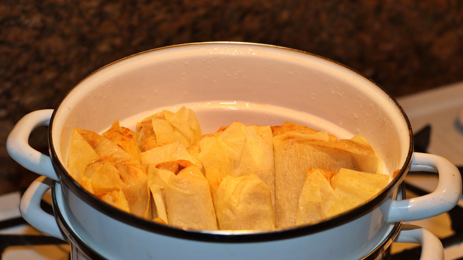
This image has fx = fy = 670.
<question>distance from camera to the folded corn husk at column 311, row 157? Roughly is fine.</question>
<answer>51 centimetres</answer>
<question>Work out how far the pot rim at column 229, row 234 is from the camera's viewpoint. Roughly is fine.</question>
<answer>40 centimetres</answer>
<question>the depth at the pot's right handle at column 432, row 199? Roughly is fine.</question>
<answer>46 centimetres</answer>
